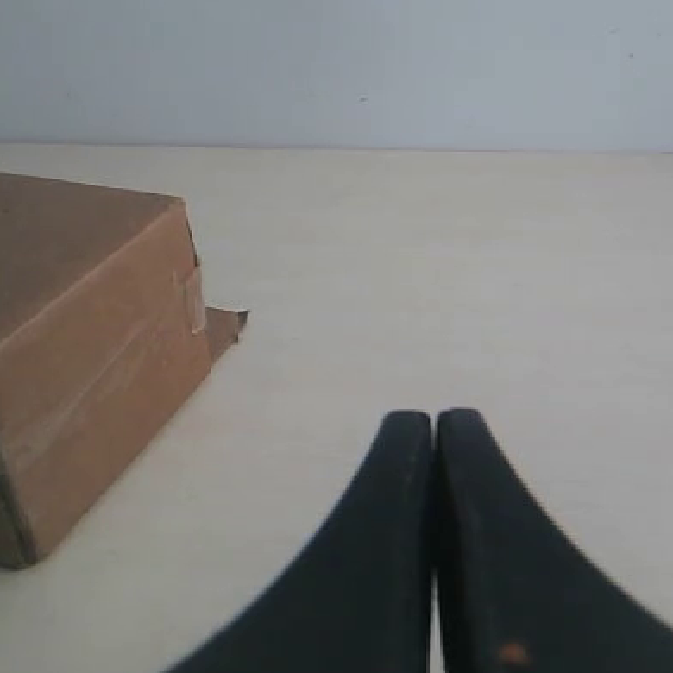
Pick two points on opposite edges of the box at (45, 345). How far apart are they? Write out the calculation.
Actual size ≈ 16.7 cm
Edge pixels: (16, 569), (67, 182)
Size in the image = √((67 − 16)² + (569 − 182)²) = 390 px
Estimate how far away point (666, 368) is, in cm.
44.2
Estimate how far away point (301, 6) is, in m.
0.634
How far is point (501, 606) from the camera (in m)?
0.071
